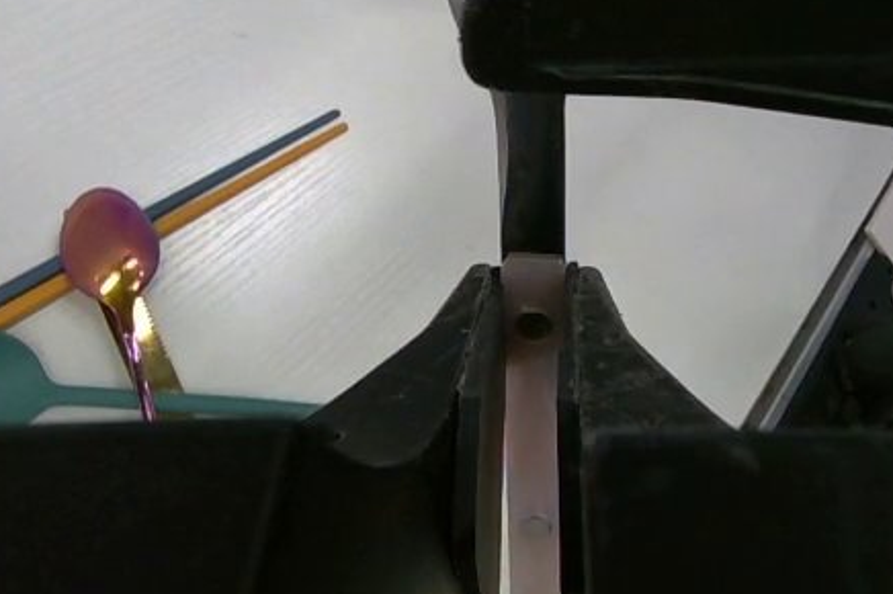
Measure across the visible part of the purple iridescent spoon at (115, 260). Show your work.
Real size ≈ 8.1 cm
Edges: (82, 197), (175, 372)
Apparent size = √((175 - 82)² + (372 - 197)²) = 198 px
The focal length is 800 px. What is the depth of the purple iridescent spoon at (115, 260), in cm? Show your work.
Depth = focal length · real size / apparent size = 800 · 8.1 / 198 = 32.7 cm
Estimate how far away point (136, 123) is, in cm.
35.0
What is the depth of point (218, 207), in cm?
35.9
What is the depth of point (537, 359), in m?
0.135
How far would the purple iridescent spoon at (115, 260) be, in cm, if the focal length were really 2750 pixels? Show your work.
Depth = focal length · real size / apparent size = 2750 · 8.1 / 198 = 112.5 cm
